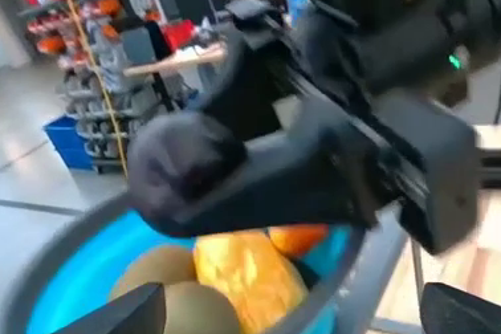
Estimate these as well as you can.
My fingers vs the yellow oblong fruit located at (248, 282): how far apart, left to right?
Probably 0.016m to the left.
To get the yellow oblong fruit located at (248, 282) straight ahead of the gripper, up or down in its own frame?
It's down.
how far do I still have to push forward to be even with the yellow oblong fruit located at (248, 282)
0.106m more.
